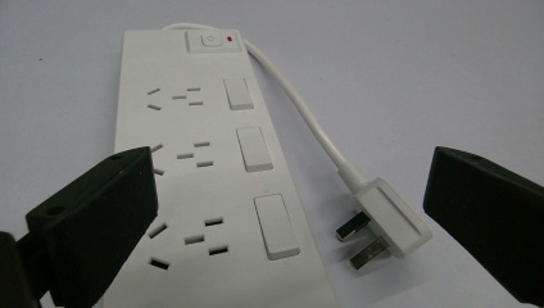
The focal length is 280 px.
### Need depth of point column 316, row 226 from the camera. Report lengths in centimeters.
Approximately 15.7 cm.

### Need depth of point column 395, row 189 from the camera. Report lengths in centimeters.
Approximately 17.8 cm.

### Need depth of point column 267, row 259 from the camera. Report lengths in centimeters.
Approximately 11.7 cm.

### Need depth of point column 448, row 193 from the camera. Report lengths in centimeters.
Approximately 8.2 cm.

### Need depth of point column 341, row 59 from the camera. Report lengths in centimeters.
Approximately 25.7 cm.

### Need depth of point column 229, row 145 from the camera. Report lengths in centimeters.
Approximately 15.0 cm.

